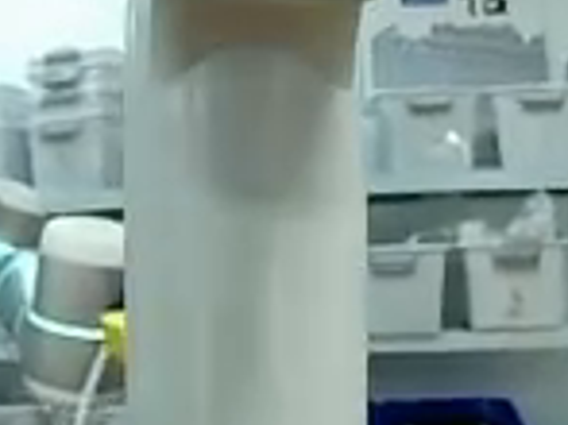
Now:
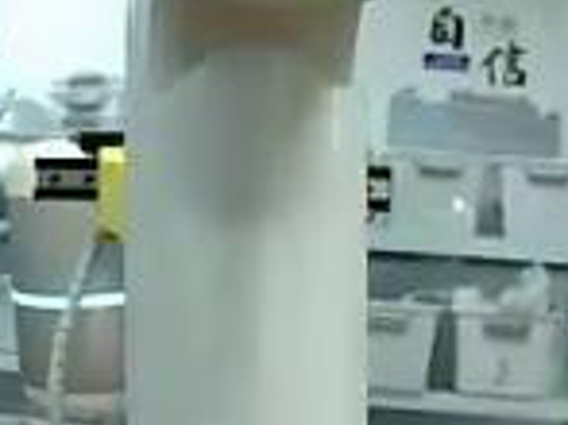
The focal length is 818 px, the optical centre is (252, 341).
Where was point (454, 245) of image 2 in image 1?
[453, 181]
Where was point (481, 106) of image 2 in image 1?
[464, 37]
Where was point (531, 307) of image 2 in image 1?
[538, 235]
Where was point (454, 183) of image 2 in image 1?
[446, 118]
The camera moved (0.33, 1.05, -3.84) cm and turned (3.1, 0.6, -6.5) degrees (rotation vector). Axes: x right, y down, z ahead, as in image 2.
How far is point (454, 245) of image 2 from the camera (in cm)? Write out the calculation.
In image 1: (453, 181)
Lens distortion: too large to triangulate
Depth: about 211.9 cm
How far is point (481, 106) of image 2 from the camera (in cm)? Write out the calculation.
In image 1: (464, 37)
Lens distortion: too large to triangulate
Depth: about 262.8 cm
